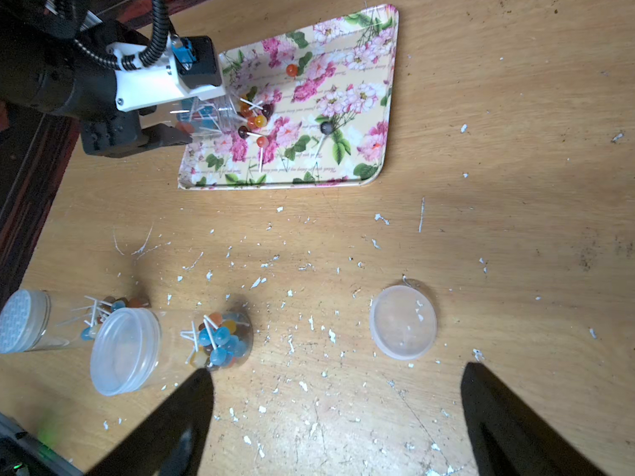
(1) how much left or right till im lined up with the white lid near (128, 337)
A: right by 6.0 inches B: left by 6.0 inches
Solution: B: left by 6.0 inches
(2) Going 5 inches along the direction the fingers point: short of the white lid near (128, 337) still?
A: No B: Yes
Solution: A: No
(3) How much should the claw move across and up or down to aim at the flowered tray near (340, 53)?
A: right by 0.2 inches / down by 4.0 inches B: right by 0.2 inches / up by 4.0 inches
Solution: B: right by 0.2 inches / up by 4.0 inches
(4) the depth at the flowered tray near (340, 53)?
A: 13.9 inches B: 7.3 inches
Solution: A: 13.9 inches
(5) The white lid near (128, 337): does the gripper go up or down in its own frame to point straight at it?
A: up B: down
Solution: B: down
